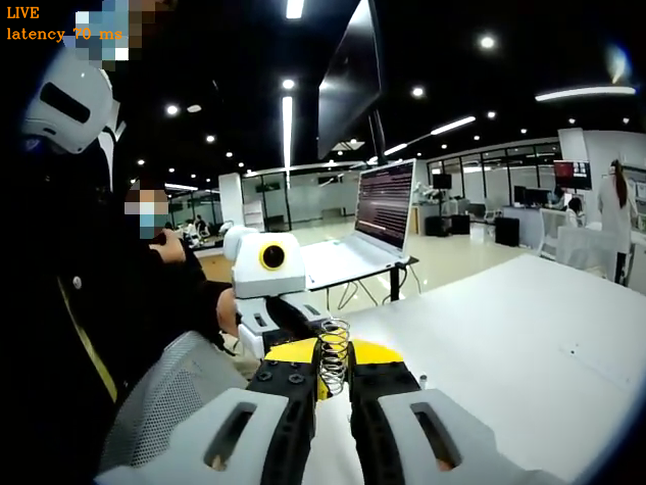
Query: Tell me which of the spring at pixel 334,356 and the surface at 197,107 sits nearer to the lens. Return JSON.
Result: {"answer": "spring at pixel 334,356"}
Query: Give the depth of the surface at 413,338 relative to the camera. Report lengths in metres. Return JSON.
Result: {"answer_m": 0.416}
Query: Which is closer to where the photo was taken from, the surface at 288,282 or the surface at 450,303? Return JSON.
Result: {"answer": "surface at 288,282"}
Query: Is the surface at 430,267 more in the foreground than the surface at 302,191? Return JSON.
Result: {"answer": true}
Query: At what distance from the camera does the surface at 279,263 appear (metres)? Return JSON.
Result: {"answer_m": 0.211}
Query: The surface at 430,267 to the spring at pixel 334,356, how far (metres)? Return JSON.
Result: {"answer_m": 3.239}
